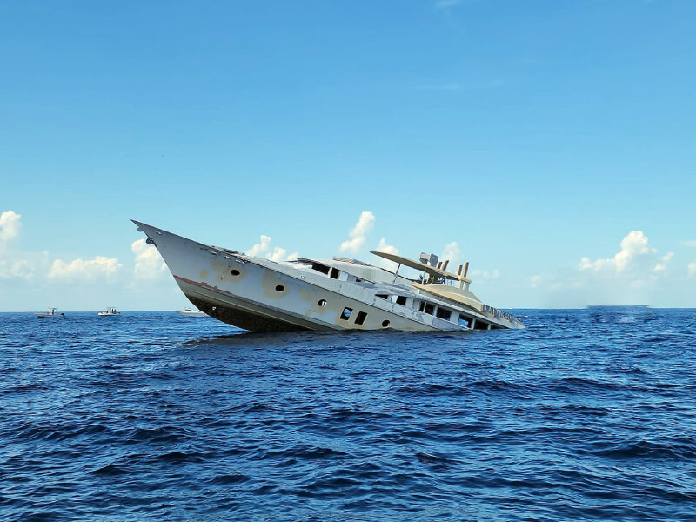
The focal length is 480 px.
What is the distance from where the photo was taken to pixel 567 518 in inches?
266

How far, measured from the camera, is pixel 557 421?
11918 mm

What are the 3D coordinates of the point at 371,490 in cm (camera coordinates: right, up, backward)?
(37, -369, -766)

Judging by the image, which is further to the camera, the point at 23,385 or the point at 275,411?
the point at 23,385

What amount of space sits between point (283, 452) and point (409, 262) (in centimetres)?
2739

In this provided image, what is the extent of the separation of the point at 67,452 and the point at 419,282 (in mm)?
30794

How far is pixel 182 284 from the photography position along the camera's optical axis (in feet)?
92.6

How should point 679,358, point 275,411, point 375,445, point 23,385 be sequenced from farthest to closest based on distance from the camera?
point 679,358
point 23,385
point 275,411
point 375,445

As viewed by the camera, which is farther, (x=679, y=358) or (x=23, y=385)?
(x=679, y=358)

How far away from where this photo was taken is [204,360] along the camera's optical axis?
811 inches

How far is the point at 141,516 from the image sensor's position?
675 cm

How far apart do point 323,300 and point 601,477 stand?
871 inches

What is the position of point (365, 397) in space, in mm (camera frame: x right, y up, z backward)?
(534, -4089, -14293)

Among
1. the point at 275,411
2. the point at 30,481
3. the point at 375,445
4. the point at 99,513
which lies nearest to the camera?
the point at 99,513

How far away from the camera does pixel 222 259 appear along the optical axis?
1080 inches

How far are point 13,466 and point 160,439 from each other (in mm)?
2542

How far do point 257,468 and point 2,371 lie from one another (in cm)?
1703

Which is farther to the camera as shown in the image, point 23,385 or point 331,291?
point 331,291

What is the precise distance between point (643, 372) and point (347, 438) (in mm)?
15687

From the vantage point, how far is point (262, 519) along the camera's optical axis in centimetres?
662

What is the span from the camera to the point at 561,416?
12.5 meters

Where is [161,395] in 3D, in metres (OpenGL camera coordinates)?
(-5.54, -4.00, -14.17)

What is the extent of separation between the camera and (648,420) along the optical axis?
1205 cm
